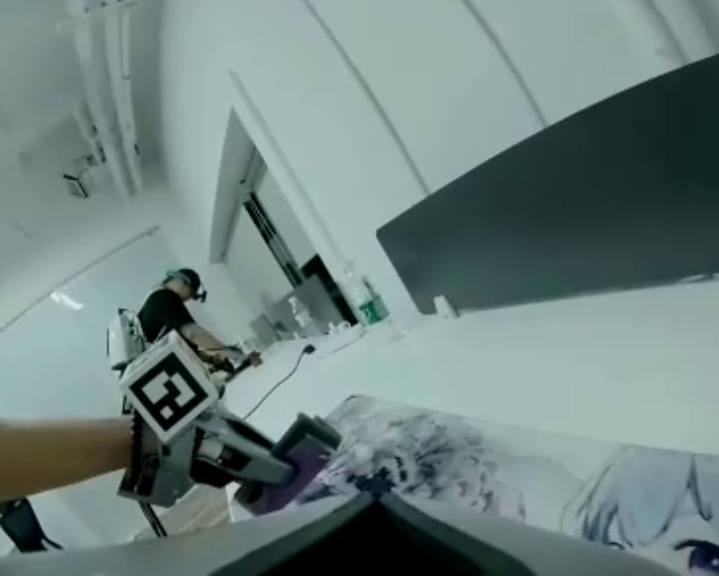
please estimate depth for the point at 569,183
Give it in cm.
approx. 34.9 cm
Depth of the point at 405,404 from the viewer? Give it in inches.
approx. 16.3 in
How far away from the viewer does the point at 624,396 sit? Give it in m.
approx. 0.201 m
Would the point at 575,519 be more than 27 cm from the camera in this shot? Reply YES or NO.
NO
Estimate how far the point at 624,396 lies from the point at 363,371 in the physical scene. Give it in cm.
approx. 51.4 cm
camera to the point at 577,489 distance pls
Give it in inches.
approx. 6.1 in
